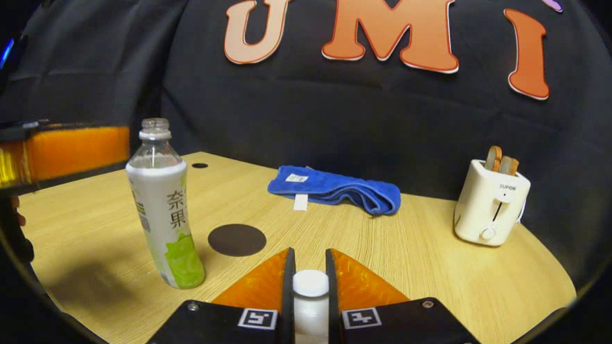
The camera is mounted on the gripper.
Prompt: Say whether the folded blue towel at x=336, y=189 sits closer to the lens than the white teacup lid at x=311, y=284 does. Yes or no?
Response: no

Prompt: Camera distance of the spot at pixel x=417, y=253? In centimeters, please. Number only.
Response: 30.5

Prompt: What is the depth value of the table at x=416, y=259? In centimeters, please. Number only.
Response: 29.1

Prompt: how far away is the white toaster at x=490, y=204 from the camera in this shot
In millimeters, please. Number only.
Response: 272

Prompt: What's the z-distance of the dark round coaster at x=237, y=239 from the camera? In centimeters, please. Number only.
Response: 32.4

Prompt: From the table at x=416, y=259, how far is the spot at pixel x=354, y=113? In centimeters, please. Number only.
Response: 39.7

